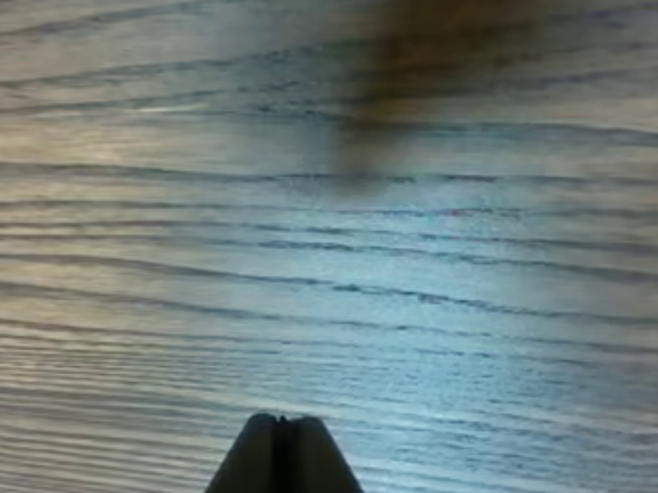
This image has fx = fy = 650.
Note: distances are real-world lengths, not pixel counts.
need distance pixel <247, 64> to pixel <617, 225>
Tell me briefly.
Straight line: 6.7 cm.
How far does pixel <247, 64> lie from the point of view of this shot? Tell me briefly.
Maybe 10.3 cm.
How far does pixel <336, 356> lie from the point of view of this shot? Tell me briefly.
Somewhere near 13.7 cm.
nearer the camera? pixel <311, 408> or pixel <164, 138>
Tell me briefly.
Pixel <164, 138>, I think.
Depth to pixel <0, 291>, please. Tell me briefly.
It's 14.1 cm away.
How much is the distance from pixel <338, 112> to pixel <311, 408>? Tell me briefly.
7.2 cm
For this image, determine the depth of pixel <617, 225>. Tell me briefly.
11.0 cm from the camera.
